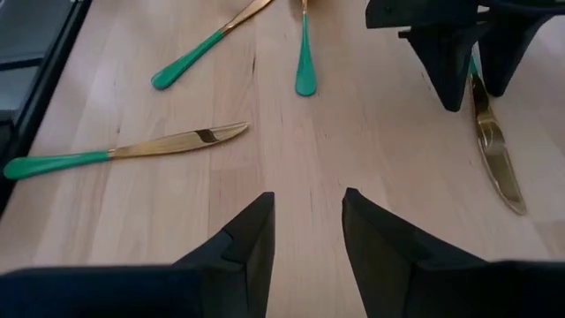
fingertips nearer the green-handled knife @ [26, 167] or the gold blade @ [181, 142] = gold blade
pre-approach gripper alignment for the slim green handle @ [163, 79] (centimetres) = 13.8 left, then 2.9 up
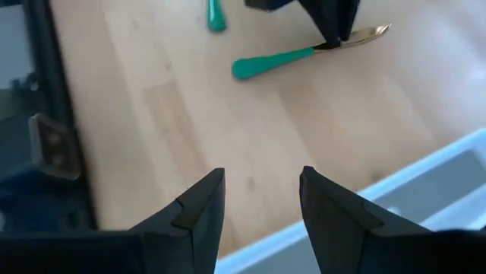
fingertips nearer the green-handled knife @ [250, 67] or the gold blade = green-handled knife
